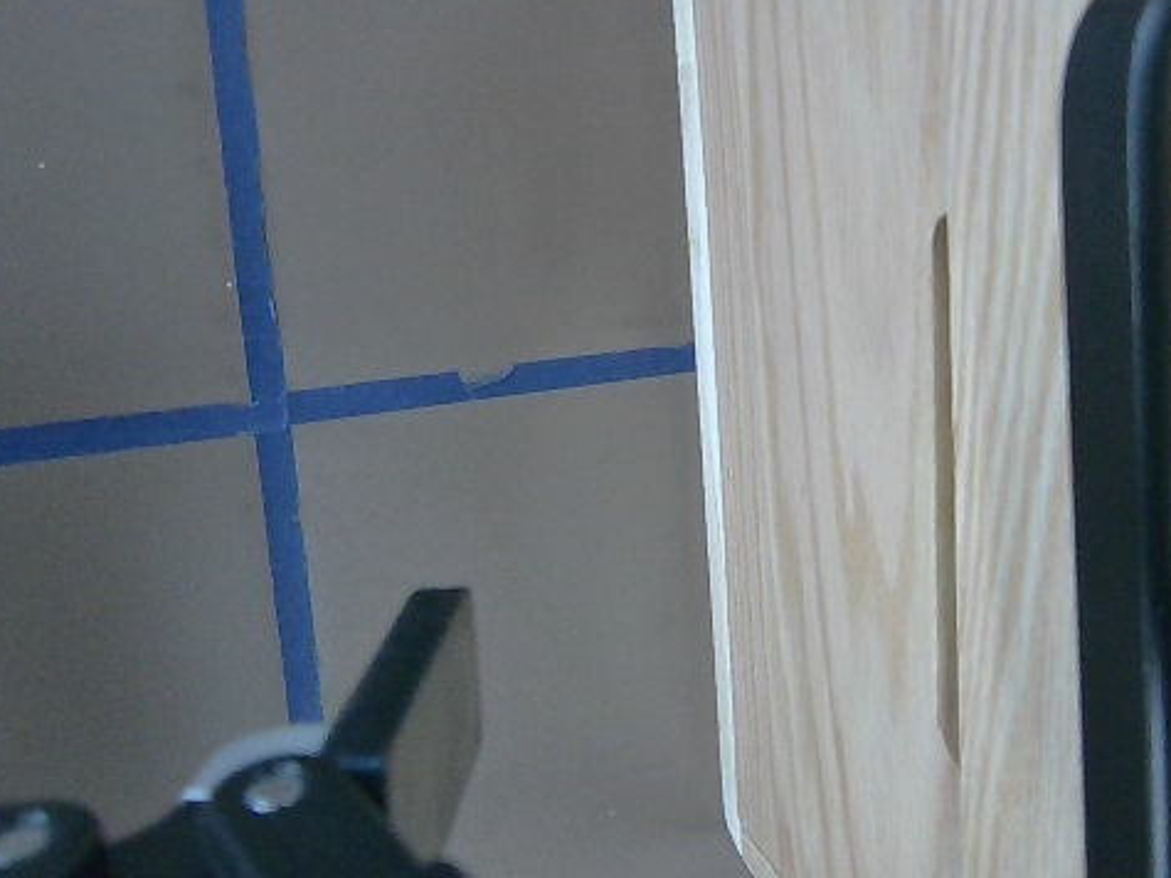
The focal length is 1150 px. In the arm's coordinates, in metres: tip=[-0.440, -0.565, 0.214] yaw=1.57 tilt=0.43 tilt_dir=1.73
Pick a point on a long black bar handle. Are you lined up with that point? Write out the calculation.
Long black bar handle: pixel (1135, 371)
Where the gripper would land: (499, 381)
Offset right in the picture ≈ 0.026 m
Offset up in the picture ≈ 0.038 m
Picture right, in the arm's axes = (cos(yaw), sin(yaw)) = (cos(1.57), sin(1.57)) = (0.001, 1.000)
Picture up, in the arm's axes = (-sin(yaw), cos(yaw)) = (-1.000, 0.001)
Move = offset right × picture right + offset up × picture up = 0.026 × (0.001, 1.000) + 0.038 × (-1.000, 0.001) = (-0.038, 0.026) m
Target = tip + move = (-0.440, -0.565) + (-0.038, 0.026) = (-0.478, -0.539) m
Distance to move = √((-0.038)² + 0.026²) = 0.046 m
Lined up (within 0.02 m)? 0.046 ≥ 0.02, so no
